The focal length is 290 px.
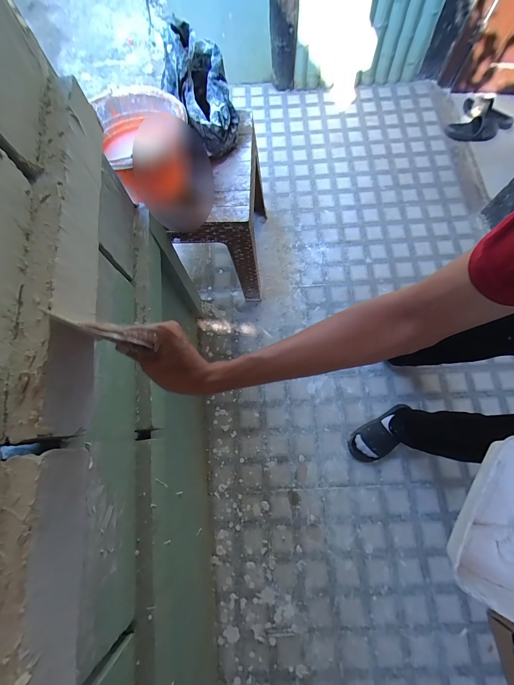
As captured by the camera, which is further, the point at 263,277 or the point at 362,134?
the point at 362,134

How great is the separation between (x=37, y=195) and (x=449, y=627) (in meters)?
1.452

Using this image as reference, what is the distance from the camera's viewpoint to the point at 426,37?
133.8 cm

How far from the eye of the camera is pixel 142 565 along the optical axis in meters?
0.488

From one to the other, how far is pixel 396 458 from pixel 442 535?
0.874 ft

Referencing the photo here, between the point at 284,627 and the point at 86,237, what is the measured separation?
1193 mm

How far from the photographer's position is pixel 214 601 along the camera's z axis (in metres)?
0.911

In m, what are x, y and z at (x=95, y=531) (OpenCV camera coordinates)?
(-0.225, 0.264, 0.396)

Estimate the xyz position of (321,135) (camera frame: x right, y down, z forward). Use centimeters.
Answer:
(33.8, -108.5, 151.0)

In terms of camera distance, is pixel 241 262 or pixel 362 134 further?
pixel 362 134

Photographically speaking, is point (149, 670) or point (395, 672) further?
point (395, 672)

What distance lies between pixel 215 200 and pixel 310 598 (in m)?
1.267

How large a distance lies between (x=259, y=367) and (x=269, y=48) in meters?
1.716

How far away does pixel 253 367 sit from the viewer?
0.349m

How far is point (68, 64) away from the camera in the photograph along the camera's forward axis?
61.50 inches

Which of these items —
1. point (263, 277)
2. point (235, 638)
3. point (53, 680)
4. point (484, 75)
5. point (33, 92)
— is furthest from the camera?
point (484, 75)

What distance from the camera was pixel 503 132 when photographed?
4.791 feet

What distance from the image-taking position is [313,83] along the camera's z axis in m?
1.534

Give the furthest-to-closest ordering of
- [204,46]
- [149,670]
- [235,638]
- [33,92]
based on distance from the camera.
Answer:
[235,638], [204,46], [149,670], [33,92]

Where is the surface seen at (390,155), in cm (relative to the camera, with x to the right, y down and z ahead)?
(68.0, -95.4, 146.5)

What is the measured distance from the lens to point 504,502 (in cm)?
31.8

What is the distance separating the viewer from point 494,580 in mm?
312

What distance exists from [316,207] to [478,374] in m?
1.002
